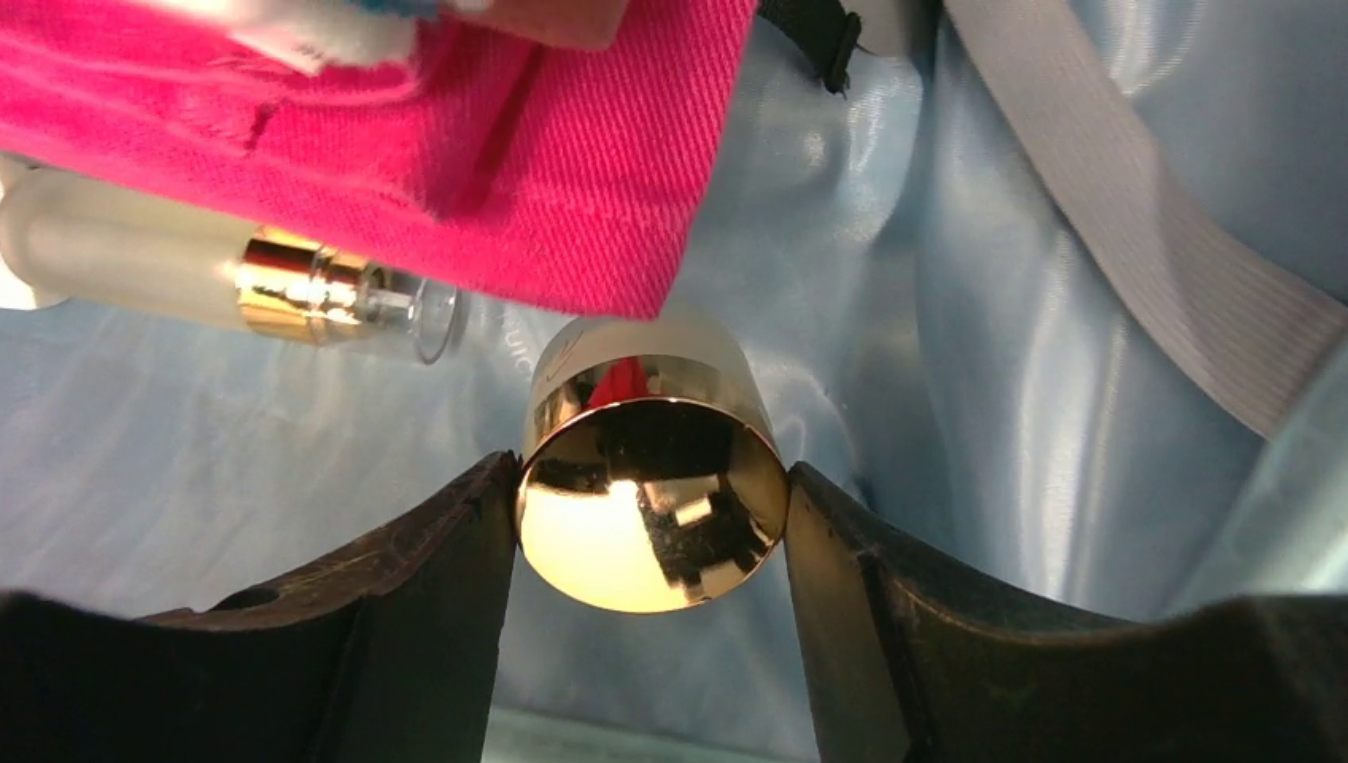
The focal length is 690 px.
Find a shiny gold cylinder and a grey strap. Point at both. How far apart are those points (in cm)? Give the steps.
Shiny gold cylinder: pixel (652, 491), depth ≈ 13.1 cm
Grey strap: pixel (1247, 326), depth ≈ 11.8 cm
Gap in the image plane ≈ 10.8 cm
Depth gap = 13.1 − 11.8 = 1.3 cm
Distance = √(gap in the image plane² + depth gap²) = √(10.8² + 1.3²) = 10.9 cm
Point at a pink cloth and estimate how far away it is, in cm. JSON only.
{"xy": [498, 162], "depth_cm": 10.8}
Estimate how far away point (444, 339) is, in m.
0.218
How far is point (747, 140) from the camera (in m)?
0.174
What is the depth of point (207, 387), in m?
0.205
